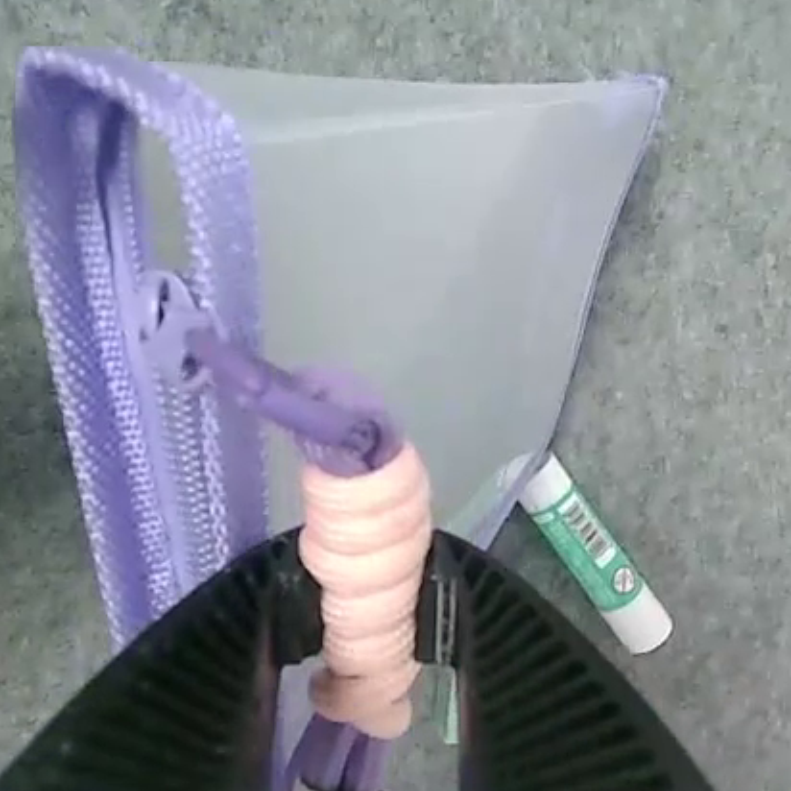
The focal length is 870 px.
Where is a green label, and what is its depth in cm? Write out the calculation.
Pixel: (592, 553)
Opposite edges: (555, 504), (626, 602)
Size in pixels = √((626 - 555)² + (602 - 504)²) = 121 px
True size ≈ 4.6 cm
Depth = focal length · true size / size in pixels = 870 · 4.6 / 121 = 33.1 cm
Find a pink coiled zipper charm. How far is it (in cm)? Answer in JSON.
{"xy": [363, 502], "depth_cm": 11.6}
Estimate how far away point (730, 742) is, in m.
0.354
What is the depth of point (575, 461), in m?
0.335
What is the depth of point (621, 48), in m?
0.334
